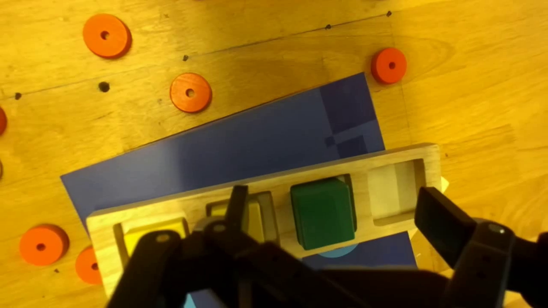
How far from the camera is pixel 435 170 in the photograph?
0.20m

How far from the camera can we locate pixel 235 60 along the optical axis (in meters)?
0.30

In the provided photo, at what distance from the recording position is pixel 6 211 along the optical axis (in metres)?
0.28

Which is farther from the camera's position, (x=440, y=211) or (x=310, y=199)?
(x=310, y=199)

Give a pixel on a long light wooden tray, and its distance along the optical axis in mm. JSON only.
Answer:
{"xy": [362, 207], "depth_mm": 203}

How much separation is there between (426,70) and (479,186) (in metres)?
0.16

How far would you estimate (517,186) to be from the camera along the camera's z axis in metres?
0.39

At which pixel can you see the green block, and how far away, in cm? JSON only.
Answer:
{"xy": [323, 213], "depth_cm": 18.2}

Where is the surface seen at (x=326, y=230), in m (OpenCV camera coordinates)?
(0.030, 0.044, 0.184)

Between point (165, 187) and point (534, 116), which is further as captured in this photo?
point (534, 116)

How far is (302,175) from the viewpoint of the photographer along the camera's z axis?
0.19 m

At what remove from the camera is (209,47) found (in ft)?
0.97

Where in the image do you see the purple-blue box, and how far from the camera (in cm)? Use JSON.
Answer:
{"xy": [257, 137], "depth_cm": 19.3}

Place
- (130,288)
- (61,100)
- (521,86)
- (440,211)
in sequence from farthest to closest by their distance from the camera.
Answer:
1. (521,86)
2. (61,100)
3. (440,211)
4. (130,288)

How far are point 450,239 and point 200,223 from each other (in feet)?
0.41

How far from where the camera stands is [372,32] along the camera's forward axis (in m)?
0.33

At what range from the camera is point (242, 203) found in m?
0.14

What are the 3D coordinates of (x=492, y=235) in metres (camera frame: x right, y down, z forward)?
(0.076, 0.028, 0.111)

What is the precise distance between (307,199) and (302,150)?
34 mm

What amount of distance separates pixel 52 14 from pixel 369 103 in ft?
0.90
